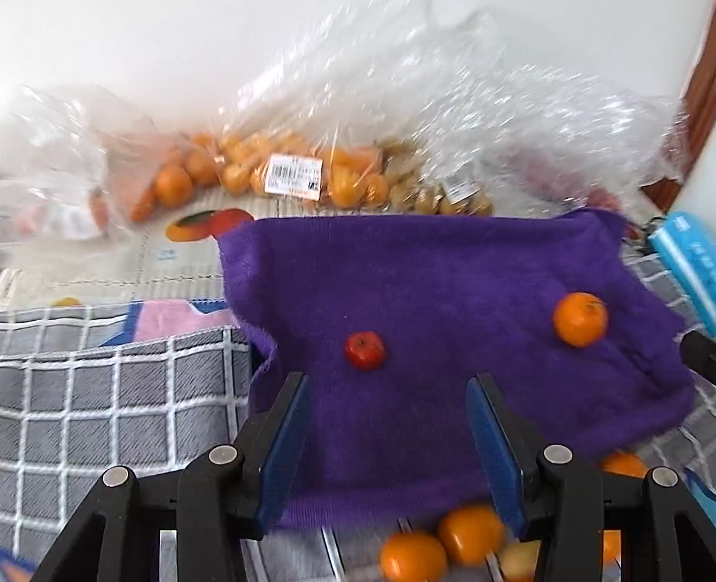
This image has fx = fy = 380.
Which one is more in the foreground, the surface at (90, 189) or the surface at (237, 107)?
the surface at (90, 189)
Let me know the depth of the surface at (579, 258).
32.5 centimeters
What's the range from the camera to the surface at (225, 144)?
33.8 centimeters
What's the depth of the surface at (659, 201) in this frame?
53.4 centimeters
